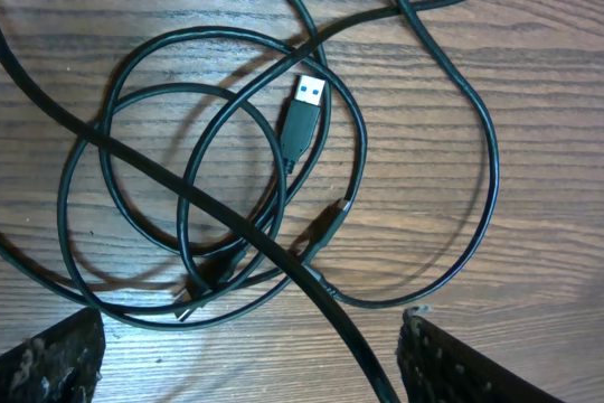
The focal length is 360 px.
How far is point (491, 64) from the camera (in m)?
0.21
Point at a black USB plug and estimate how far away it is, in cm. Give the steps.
Location: (303, 112)
Edges: (287, 171), (313, 77)
Size in pixels = √((313 - 287)² + (171 - 77)²) = 98 px
True size ≈ 4.7 cm
Distance from the camera = focal length × true size / size in pixels = 360 × 4.7 / 98 = 17.3 cm
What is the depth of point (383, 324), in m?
0.26
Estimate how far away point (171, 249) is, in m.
0.19
